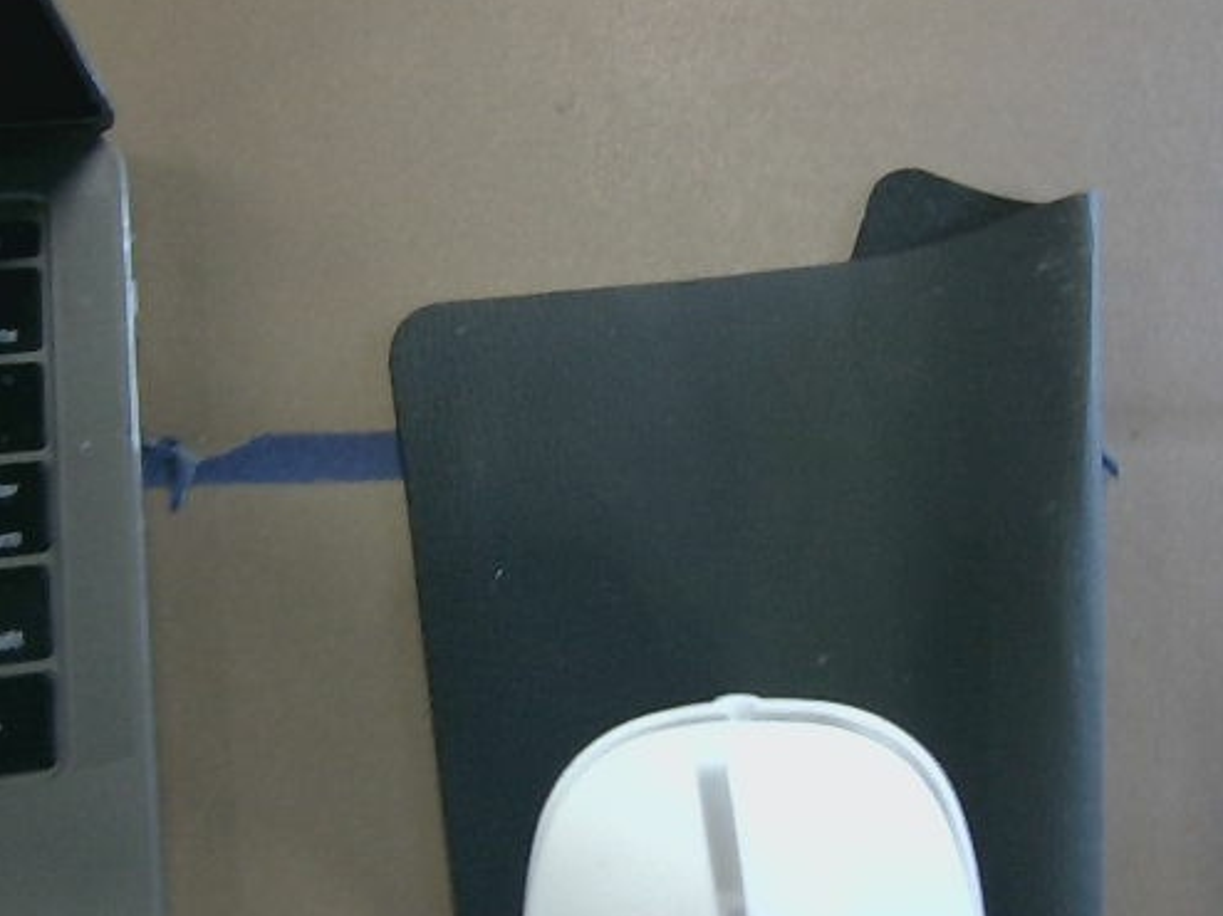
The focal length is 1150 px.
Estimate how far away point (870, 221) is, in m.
0.253
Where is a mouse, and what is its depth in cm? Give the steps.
Location: (756, 899)
Edges: (526, 885), (979, 885)
Size in the image = 979 − 526 = 453 px
Actual size ≈ 6.5 cm
Distance = focal length × actual size / size in the image = 1150 × 6.5 / 453 = 16.5 cm
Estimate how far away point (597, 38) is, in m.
0.255
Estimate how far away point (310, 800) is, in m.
0.210
